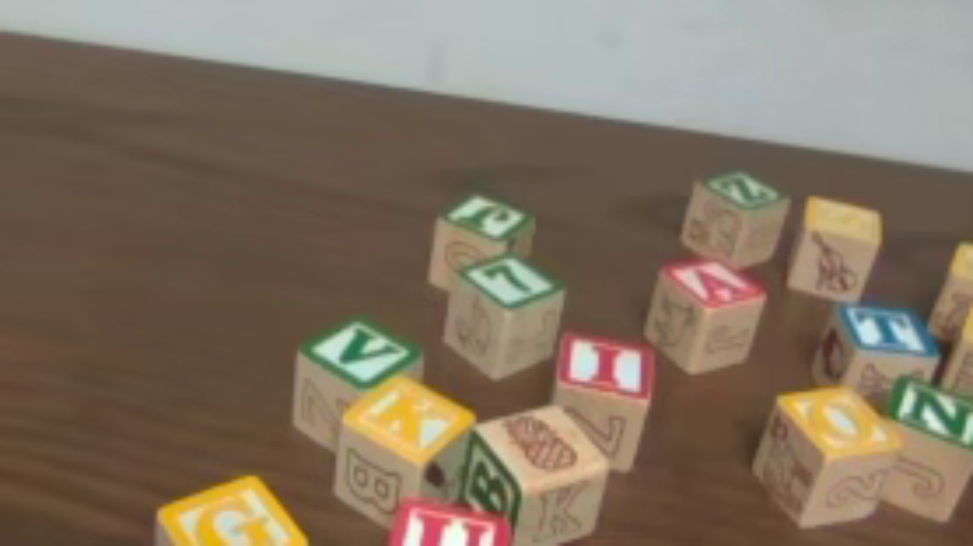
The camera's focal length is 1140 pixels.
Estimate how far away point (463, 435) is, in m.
0.334
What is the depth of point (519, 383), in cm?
40.5
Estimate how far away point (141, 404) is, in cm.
37.7
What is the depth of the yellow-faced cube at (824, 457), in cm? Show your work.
Actual span ~ 4.4 cm
Endpoints: (773, 406), (874, 507)
Apparent span = sqrt((874 - 773)**2 + (507 - 406)**2) = 143 px
Depth = focal length * actual span / apparent span = 1140 * 4.4 / 143 = 35.1 cm
